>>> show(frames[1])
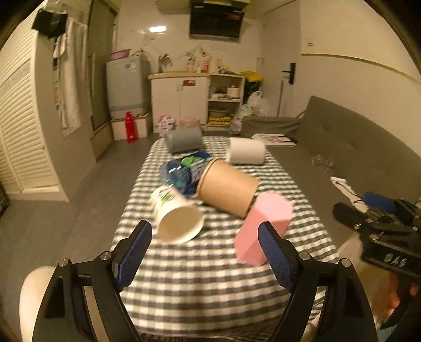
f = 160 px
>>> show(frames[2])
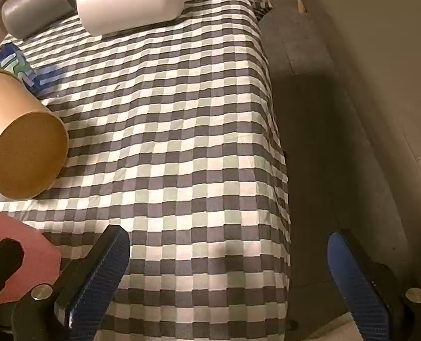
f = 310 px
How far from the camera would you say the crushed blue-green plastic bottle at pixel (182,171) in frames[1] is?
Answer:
293 millimeters.
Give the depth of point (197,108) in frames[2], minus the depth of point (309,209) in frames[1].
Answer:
-63 millimeters.
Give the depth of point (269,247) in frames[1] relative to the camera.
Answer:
91 millimeters.
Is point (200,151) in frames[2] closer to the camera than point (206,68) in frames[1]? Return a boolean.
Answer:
True
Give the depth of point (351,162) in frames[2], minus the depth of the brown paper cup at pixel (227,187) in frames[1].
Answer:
491 millimeters.
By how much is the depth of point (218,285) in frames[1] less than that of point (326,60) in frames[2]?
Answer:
732 millimeters.
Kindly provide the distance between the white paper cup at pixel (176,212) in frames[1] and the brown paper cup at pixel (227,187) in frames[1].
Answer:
90 millimeters.
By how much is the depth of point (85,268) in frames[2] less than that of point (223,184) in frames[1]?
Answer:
167 millimeters.
